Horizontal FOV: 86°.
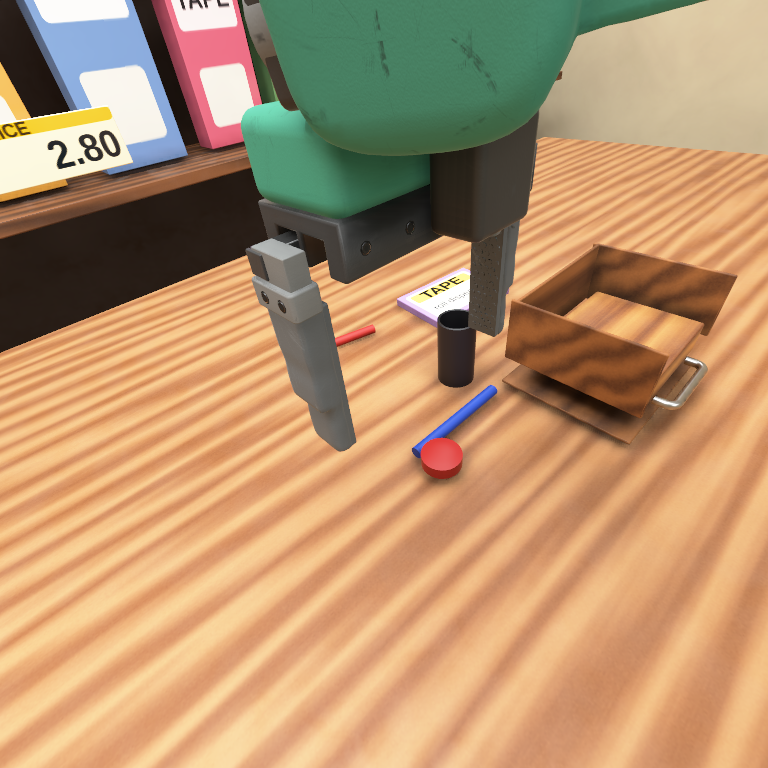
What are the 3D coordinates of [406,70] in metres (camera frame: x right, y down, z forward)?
(0.004, -0.063, 0.082)

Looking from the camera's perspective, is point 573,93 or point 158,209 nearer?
point 158,209

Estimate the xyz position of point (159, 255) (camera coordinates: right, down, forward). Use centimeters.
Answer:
(-84.0, -48.1, 154.4)

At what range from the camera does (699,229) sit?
830mm

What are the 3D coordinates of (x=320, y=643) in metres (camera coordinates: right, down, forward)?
(-0.051, 0.207, 0.329)

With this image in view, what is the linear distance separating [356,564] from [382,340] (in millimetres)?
353

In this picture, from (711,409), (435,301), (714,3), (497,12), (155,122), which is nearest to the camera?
(497,12)

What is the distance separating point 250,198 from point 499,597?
175.5cm

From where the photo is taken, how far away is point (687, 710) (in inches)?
10.94

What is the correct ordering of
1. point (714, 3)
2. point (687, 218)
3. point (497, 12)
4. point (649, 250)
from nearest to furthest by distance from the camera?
point (497, 12) → point (649, 250) → point (687, 218) → point (714, 3)

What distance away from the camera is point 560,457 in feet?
1.454

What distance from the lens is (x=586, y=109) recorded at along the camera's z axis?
2.085 m

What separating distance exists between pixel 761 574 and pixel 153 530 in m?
0.551

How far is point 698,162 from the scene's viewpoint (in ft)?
3.774

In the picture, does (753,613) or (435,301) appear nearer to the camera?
(753,613)

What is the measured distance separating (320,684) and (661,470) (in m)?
0.373

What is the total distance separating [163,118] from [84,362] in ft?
2.333

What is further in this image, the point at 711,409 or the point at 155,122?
the point at 155,122

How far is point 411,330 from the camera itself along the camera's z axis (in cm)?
65.4

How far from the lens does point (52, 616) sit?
366 millimetres

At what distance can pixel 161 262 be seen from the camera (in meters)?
1.559

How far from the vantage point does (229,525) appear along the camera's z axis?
1.373 feet

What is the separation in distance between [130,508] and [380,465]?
27.4 cm
